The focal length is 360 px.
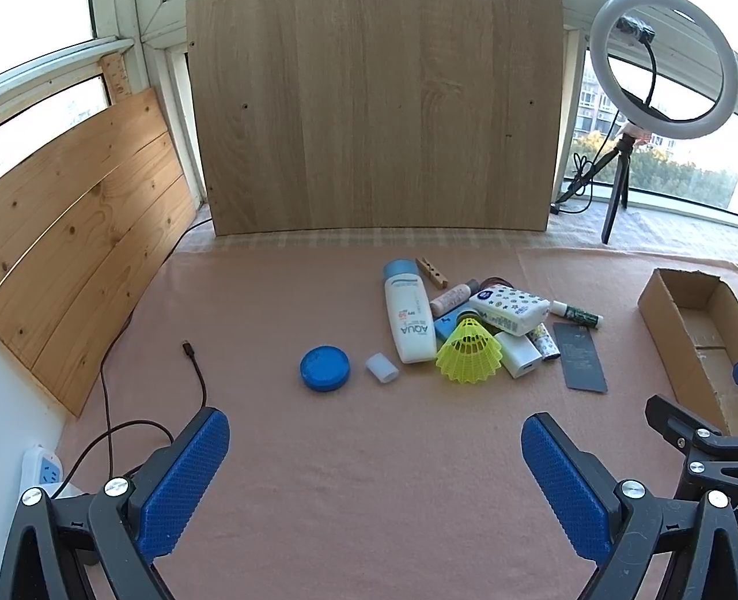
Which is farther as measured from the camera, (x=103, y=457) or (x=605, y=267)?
(x=605, y=267)

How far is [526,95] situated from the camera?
0.410m

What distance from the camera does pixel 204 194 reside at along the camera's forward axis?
2.102 feet

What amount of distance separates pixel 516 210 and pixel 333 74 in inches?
13.43

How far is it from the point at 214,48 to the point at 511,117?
1.466 feet

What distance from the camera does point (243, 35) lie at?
1.238ft

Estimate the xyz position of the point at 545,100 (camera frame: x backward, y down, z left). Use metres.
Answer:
(-0.409, -0.292, -0.254)

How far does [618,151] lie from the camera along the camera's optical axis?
18.31 inches

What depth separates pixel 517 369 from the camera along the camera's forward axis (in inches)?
12.70

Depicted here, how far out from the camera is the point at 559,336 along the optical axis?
36.8 cm

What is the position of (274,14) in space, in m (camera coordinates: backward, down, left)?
(-0.361, -0.397, 0.133)

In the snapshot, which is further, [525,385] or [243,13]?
[243,13]

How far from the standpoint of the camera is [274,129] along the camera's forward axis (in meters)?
0.462

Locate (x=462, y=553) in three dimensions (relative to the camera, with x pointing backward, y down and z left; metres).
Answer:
(-0.219, 0.199, -0.073)

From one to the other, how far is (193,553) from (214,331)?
10.21 inches

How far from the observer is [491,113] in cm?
43.2

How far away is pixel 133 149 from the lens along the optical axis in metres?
0.424

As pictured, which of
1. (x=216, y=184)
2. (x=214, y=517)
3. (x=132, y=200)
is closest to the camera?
(x=214, y=517)

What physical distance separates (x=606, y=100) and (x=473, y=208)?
14.59 inches

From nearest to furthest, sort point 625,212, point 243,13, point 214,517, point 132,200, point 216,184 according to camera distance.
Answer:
1. point 214,517
2. point 243,13
3. point 132,200
4. point 216,184
5. point 625,212

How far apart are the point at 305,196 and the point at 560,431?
49.8 cm

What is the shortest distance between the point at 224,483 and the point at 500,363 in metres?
0.298

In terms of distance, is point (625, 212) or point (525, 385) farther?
point (625, 212)
